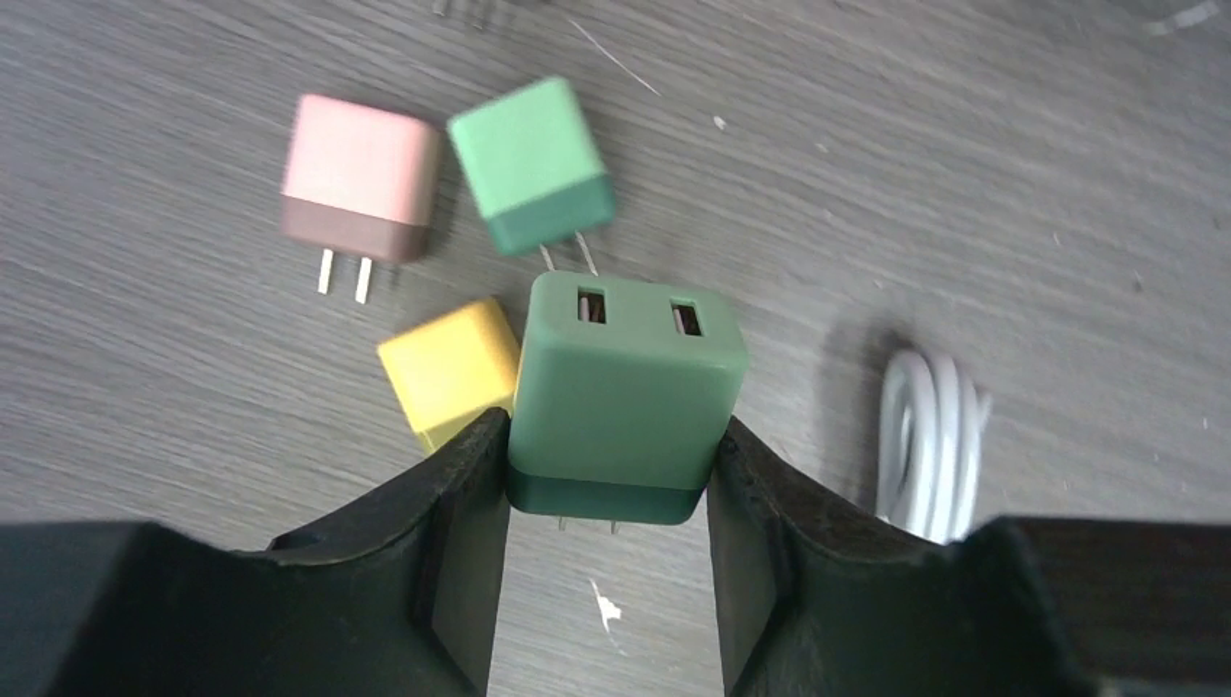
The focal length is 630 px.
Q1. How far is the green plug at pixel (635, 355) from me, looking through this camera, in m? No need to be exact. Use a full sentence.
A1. In camera coordinates, the green plug at pixel (635, 355) has a depth of 0.11 m.

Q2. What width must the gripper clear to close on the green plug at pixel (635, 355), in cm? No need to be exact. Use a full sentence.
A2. The green plug at pixel (635, 355) is approximately 4 cm in width.

